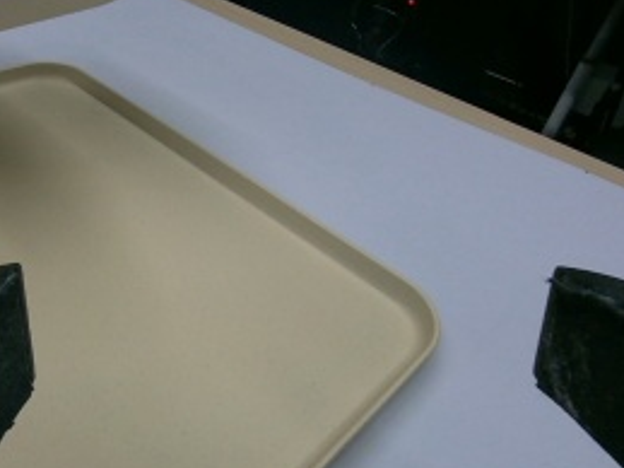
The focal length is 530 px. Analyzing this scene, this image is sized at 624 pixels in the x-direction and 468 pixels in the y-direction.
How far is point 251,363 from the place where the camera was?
239 mm

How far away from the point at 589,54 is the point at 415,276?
1.451 meters

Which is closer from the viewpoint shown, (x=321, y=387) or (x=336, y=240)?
(x=321, y=387)

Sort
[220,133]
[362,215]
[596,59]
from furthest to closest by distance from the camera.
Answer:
[596,59] → [220,133] → [362,215]

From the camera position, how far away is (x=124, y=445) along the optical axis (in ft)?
0.641

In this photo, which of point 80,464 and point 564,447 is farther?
point 564,447

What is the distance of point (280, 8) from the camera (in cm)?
209.8

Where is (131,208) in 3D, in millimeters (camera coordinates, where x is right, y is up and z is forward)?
(-109, 15, 306)

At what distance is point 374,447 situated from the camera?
0.222 m

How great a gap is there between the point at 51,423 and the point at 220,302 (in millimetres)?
98

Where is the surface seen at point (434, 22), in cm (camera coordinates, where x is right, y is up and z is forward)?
(42.0, 73.5, 192.6)

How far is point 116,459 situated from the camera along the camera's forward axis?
19.1 cm

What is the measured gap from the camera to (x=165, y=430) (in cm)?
20.4

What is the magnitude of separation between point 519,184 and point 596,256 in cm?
7.9

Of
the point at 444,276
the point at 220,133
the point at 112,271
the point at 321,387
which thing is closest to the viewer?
the point at 321,387

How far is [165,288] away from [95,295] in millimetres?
35

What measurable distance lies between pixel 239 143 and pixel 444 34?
1745 millimetres

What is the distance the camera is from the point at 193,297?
262 mm

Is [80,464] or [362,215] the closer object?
[80,464]

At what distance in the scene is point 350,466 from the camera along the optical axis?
0.212 metres

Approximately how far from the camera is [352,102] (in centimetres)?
48.1

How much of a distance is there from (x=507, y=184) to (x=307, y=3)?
1850 millimetres

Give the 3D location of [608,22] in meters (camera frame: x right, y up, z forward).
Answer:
(0.740, 0.532, 1.455)
